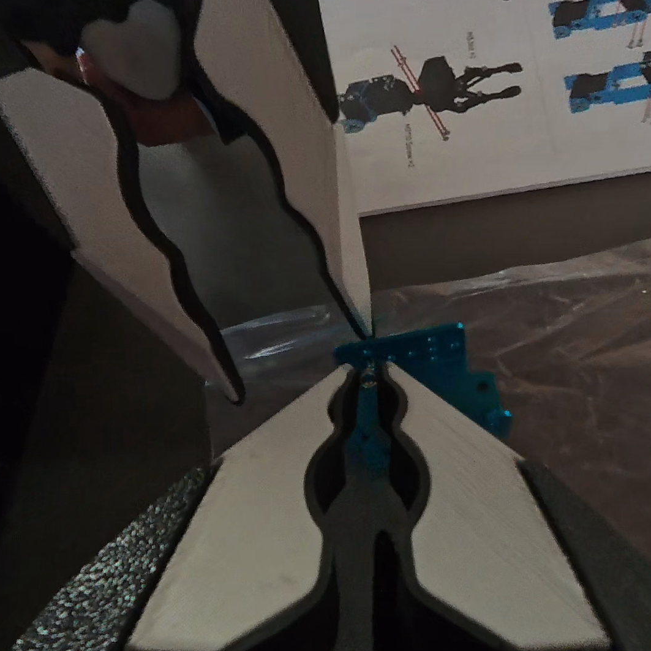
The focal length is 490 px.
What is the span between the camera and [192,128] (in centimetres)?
19.7

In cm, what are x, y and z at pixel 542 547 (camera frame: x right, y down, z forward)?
(3.4, 3.5, 6.9)

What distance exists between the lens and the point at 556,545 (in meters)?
0.069

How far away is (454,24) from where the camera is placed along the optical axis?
0.796 feet

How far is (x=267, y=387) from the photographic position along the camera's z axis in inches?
7.36

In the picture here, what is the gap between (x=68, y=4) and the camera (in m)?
0.146

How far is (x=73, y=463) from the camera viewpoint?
194mm

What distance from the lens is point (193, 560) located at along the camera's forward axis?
0.236 ft

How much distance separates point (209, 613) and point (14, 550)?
16.3 cm

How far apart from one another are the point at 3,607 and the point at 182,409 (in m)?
0.095

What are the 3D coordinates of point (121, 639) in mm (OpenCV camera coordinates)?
(-27, 42, 61)

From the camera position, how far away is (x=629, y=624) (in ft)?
0.183

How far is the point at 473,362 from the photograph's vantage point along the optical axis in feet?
0.559

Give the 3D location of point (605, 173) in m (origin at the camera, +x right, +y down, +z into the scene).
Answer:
(0.106, -0.055, 0.190)

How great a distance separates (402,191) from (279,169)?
2.79 inches
